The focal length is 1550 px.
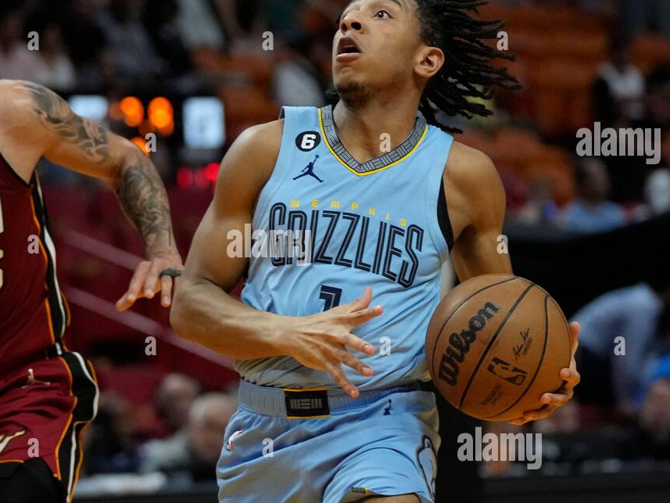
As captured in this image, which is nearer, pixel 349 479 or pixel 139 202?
pixel 349 479

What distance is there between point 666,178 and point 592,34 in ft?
16.6

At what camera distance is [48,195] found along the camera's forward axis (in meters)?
11.1

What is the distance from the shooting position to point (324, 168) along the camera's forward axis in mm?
4927

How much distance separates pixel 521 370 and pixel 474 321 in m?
0.21

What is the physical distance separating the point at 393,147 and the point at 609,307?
22.4 feet

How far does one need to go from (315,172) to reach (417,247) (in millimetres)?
406

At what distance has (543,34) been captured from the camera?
1822cm

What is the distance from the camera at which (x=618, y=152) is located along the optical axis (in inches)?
558

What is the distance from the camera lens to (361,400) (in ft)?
15.5

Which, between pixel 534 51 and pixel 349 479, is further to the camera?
pixel 534 51

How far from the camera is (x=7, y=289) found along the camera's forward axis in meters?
5.12

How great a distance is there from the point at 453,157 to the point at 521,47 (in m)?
12.5

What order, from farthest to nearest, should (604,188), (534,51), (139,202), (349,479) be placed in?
1. (534,51)
2. (604,188)
3. (139,202)
4. (349,479)

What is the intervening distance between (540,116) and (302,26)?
3.15m

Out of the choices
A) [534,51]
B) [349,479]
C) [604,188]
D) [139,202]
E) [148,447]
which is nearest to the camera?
[349,479]

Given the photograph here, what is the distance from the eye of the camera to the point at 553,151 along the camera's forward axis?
1623cm

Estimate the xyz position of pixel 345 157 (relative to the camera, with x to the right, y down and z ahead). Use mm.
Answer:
(35, -299, 4966)

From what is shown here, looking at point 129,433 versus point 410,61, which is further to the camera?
point 129,433

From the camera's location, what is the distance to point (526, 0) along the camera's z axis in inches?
728

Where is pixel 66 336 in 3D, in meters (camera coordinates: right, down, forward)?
(-1.87, 0.59, 10.76)

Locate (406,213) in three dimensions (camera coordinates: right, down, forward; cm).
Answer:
(22, -12, 484)

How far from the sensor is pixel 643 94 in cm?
1669
